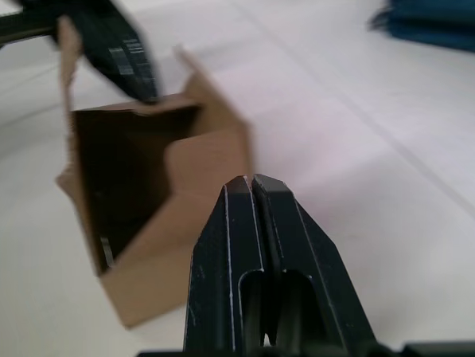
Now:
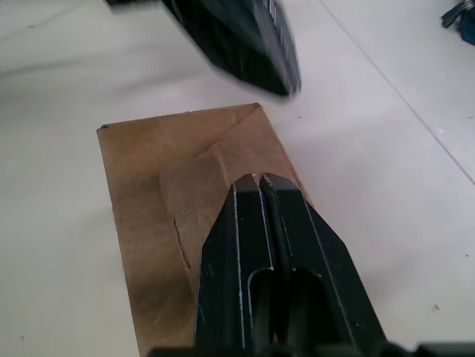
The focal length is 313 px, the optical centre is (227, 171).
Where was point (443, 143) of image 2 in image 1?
[380, 118]
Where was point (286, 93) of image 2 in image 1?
moved
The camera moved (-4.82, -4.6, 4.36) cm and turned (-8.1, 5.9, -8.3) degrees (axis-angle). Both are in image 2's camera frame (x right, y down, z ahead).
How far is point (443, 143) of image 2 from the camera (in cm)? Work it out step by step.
Same point in image 1: (380, 118)
Lens distortion: small
Without the rotation = (380, 118) rotated by (8.1, -5.9, 8.3) degrees = (355, 95)
Shift in x = 355 − 443 = -88 px
Pixels from centre = 355 − 227 = 128 px
Depth = (focal length × move right − pixels from centre × move ahead) / shift = (313 × (-4.82) − 128 × 4.36) / (-88) = (-1508.66 − 558.08) / (-88) = -2066.74 / (-88) = 23.5 cm
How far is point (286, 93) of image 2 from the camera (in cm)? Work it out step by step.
Same point in image 1: it moved, so can't triangulate
Estimated depth ≈ 10.4 cm
